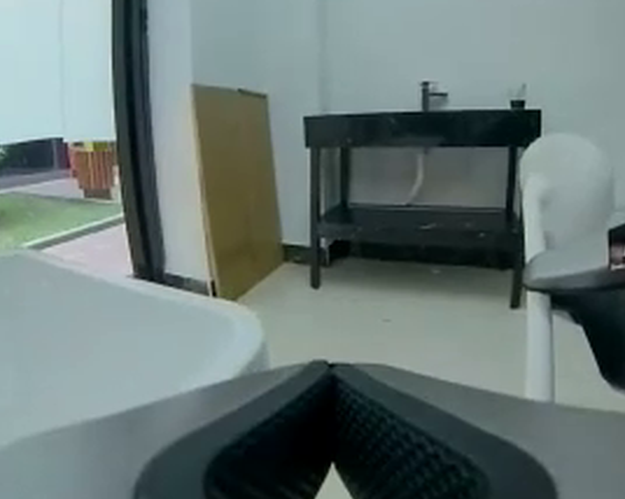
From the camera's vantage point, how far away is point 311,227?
1.74m

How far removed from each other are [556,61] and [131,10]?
7.087ft

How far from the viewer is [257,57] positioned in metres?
1.77

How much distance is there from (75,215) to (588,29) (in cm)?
265.8

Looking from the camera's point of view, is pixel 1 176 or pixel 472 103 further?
pixel 472 103

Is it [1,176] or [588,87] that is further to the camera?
[588,87]

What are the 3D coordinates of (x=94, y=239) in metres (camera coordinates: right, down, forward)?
(-0.998, -0.020, 1.477)

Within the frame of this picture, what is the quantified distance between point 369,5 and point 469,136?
3.511ft

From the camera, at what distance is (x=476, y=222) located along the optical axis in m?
1.54

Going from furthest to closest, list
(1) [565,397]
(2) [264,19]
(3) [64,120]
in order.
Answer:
1. (2) [264,19]
2. (3) [64,120]
3. (1) [565,397]

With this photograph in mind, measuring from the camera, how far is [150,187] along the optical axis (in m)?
1.62

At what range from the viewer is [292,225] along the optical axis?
2.13m

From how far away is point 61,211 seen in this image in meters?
1.30

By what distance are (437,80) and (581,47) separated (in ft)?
2.65

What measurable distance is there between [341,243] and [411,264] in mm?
457

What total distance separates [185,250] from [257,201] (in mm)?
480

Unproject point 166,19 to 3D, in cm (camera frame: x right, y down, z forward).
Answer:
(-68.3, -102.6, 132.0)

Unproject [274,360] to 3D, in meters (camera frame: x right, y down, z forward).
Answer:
(-0.140, 0.408, 1.285)

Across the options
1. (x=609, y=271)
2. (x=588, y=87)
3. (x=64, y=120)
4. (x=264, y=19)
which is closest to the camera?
(x=609, y=271)

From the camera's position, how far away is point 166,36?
4.417 ft

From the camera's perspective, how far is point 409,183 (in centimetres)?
195.8

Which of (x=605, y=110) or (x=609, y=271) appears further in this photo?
(x=605, y=110)

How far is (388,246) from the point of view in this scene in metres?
2.16
